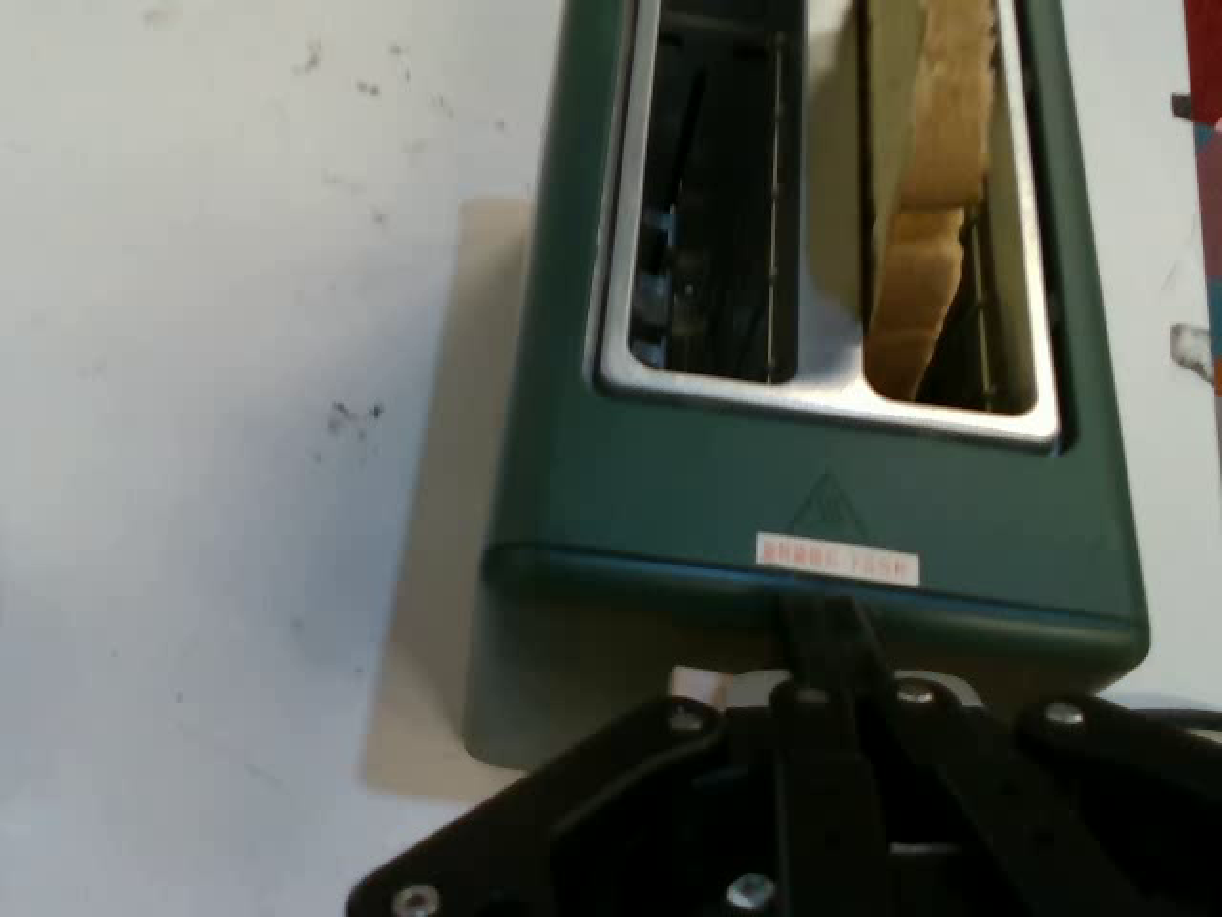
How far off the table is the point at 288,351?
0.0 cm
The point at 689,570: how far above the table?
16.2 cm
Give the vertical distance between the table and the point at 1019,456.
15.9 cm
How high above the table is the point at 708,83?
11.4 cm
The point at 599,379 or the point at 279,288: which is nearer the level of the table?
the point at 279,288
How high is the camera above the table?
34.6 cm
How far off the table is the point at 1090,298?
15.6 cm
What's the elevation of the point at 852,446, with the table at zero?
16.1 cm
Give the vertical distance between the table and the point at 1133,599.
15.7 cm
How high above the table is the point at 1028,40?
15.8 cm
